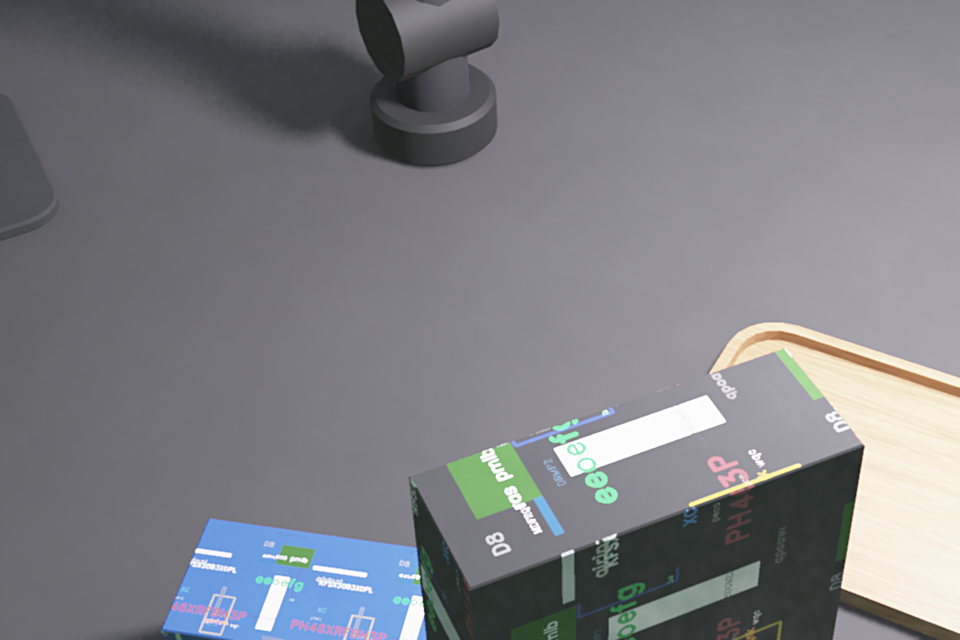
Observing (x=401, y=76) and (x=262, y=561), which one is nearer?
(x=262, y=561)

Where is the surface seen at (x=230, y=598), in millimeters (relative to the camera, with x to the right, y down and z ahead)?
(-119, 133, 803)

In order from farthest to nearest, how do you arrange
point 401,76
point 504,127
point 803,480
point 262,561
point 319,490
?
1. point 504,127
2. point 401,76
3. point 319,490
4. point 262,561
5. point 803,480

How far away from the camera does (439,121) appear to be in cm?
114.3

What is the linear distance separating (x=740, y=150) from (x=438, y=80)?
0.215m

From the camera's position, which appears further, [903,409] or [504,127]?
[504,127]

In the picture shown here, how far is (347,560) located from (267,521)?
0.130 meters

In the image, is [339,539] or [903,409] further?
[903,409]

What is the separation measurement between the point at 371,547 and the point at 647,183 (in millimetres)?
414

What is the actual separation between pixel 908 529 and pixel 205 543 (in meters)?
0.376

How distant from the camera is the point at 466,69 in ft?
3.775

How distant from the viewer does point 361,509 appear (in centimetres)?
93.8

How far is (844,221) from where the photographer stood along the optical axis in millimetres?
1102

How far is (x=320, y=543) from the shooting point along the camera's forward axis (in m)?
0.825

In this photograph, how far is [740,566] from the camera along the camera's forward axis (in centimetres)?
68.4

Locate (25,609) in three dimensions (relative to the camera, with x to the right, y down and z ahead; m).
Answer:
(-0.243, 0.155, 0.897)

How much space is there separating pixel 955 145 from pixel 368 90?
420mm

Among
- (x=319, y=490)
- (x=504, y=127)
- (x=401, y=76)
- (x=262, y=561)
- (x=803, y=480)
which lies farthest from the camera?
(x=504, y=127)

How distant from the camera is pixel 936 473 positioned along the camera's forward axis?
935 millimetres

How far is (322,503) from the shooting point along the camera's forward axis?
0.943 m

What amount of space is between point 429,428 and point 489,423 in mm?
35

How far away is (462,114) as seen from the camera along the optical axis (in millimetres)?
1148

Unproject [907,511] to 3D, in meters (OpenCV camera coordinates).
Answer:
(0.234, 0.105, 0.916)
